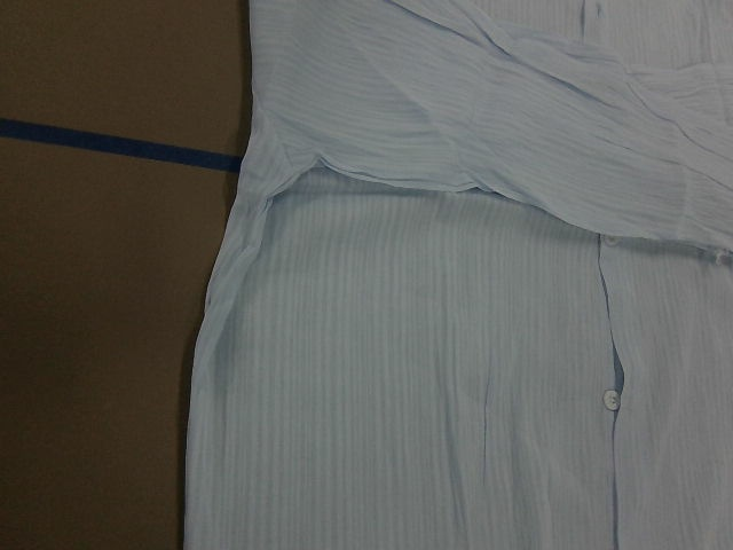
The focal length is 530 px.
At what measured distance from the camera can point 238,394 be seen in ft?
0.901

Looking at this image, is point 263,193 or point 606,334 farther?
point 606,334

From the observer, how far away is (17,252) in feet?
0.851

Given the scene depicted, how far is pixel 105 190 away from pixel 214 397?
0.399 ft

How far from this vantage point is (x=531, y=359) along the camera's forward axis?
328 mm

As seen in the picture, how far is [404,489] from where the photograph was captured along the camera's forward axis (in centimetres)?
28.8

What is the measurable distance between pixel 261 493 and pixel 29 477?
4.15 inches

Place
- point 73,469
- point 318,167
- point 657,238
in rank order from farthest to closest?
1. point 657,238
2. point 318,167
3. point 73,469

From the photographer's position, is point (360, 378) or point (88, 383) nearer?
point (88, 383)

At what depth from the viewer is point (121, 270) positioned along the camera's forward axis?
0.272m

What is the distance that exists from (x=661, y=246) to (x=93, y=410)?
373 mm

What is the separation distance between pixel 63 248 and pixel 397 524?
223mm

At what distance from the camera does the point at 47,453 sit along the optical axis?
0.244 metres

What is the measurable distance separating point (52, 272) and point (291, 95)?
0.538 feet

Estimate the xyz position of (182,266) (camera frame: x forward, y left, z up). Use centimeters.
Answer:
(28.1, 9.7, 0.6)

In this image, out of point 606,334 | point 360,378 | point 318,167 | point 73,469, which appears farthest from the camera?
point 606,334

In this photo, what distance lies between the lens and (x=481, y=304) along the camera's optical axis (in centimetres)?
32.7

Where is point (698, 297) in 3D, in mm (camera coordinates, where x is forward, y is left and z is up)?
(380, -236, -14)

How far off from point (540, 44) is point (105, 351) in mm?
354

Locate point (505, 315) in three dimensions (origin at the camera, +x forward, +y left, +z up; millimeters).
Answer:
(330, -86, -23)

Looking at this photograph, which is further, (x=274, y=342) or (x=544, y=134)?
(x=544, y=134)

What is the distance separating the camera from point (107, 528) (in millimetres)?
245

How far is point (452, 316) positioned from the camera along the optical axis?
31.9 centimetres
